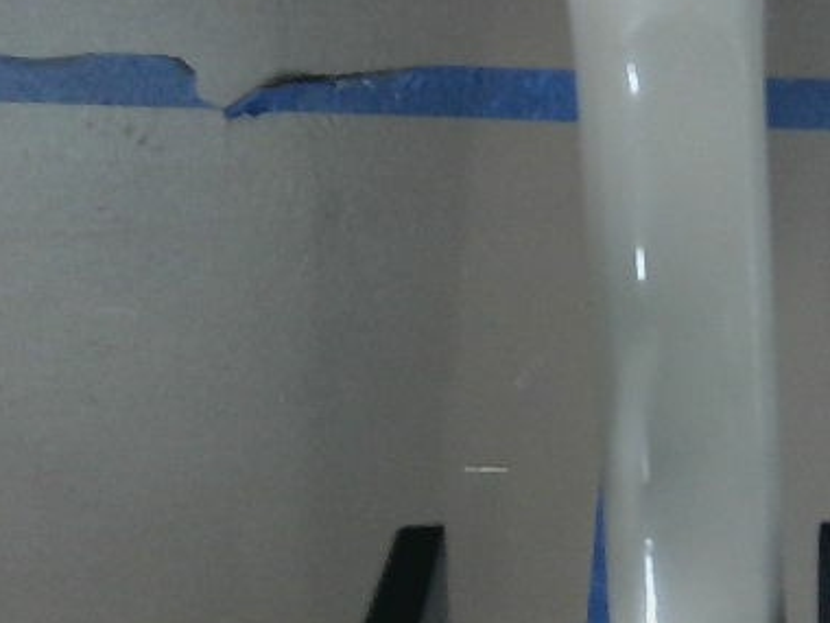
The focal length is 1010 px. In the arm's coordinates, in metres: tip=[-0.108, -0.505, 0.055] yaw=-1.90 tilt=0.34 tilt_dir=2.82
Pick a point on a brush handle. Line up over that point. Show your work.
Brush handle: at (673, 123)
Where the gripper would land: (634, 582)
Error right in the picture: about 0.003 m
Error up in the picture: about 0.081 m
Picture right, in the arm's axes = (cos(yaw), sin(yaw)) = (cos(-1.90), sin(-1.90)) = (-0.323, -0.946)
Picture up, in the arm's axes = (-sin(yaw), cos(yaw)) = (0.946, -0.323)
Move = error right * picture right + error up * picture up = 0.003 * (-0.323, -0.946) + 0.081 * (0.946, -0.323) = (0.076, -0.029) m
Target = tip + move = (-0.108, -0.505) + (0.076, -0.029) = (-0.032, -0.534) m
Length of the move = sqrt(0.076^2 + (-0.029)^2) = 0.081 m
Lined up before moving (within 0.02 m)? 0.081 >= 0.02, so no
